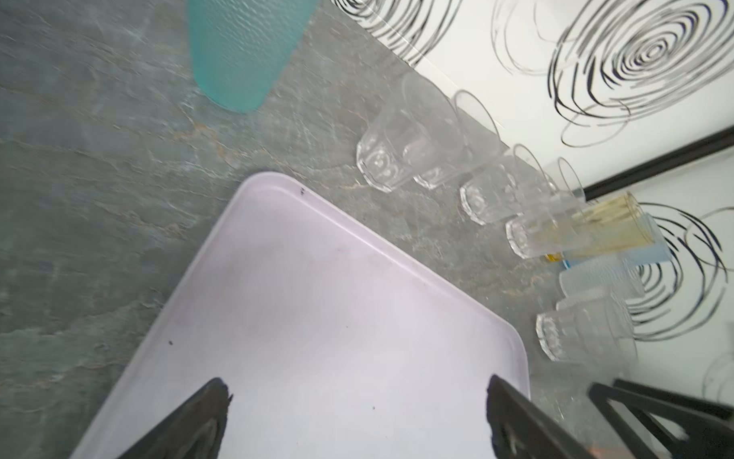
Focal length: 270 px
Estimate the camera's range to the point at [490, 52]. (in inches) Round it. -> Close to 19 inches.
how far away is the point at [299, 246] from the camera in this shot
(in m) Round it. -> 0.23 meters from the camera.
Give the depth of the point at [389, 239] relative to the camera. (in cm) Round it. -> Somewhere near 30 centimeters.
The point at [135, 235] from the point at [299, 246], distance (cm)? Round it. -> That's roughly 11 centimeters.
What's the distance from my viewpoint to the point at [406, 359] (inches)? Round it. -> That's 10 inches.
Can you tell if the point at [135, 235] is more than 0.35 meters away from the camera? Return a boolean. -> false
